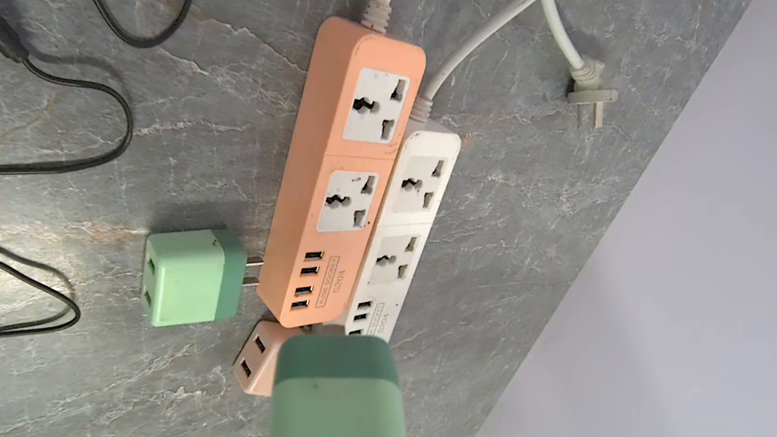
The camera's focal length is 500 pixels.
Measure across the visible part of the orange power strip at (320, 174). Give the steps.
Physical size ≈ 5.6 cm
Opposite edges: (286, 165), (383, 192)
Size in pixels = √((383 − 286)² + (192 − 165)²) = 101 px
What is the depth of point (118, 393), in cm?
28.8
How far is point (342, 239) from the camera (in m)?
0.28
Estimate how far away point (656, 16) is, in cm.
40.9
